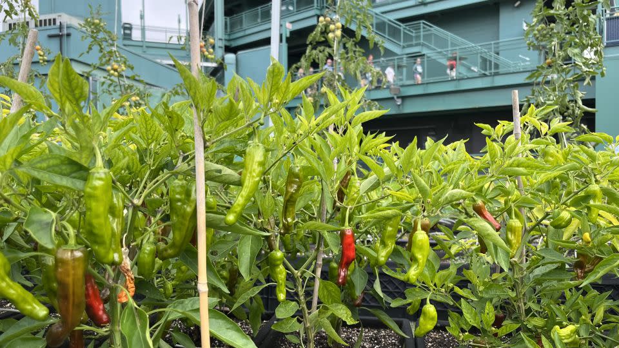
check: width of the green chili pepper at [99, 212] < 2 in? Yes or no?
Yes.
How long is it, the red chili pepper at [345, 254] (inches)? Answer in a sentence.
The maximum extent of the red chili pepper at [345, 254] is roughly 3.1 in.
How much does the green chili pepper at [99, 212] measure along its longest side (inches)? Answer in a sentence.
Judging from the image, the green chili pepper at [99, 212] is about 4.4 in long.
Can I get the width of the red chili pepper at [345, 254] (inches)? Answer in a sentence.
The span of the red chili pepper at [345, 254] from edge to edge is 0.8 in.
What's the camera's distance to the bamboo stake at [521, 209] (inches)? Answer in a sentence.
The camera sees the bamboo stake at [521, 209] at a depth of 41.9 in.
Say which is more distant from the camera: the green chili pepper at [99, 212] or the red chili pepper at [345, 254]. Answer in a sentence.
When the green chili pepper at [99, 212] and the red chili pepper at [345, 254] are compared by camera distance, the farther is the red chili pepper.
